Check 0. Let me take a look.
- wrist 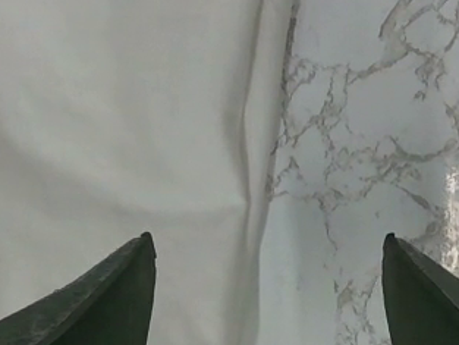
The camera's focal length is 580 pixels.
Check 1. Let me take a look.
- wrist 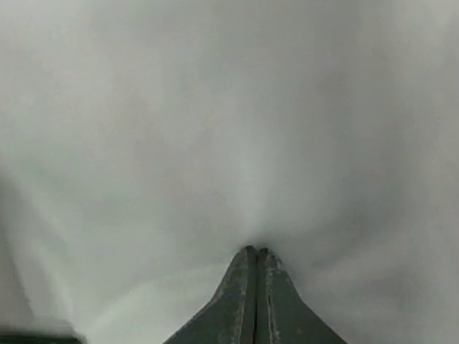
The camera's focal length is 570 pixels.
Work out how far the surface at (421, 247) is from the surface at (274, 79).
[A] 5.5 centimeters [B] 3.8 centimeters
A
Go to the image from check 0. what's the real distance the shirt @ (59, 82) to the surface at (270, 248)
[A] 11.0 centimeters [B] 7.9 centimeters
A
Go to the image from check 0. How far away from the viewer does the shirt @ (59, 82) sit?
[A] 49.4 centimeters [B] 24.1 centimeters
B
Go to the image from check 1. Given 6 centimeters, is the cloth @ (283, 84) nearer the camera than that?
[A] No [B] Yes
A
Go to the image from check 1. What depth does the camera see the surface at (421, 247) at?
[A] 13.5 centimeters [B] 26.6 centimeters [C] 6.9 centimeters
A
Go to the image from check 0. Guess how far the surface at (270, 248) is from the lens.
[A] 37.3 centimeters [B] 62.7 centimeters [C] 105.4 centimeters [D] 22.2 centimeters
D
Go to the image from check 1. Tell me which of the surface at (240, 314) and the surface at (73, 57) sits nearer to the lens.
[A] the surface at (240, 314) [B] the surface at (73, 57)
A
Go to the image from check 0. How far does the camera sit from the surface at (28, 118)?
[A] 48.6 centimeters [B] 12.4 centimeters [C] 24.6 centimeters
C
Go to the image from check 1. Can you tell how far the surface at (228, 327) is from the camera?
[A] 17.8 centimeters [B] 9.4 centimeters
B
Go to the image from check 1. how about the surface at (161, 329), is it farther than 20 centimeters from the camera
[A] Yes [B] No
B
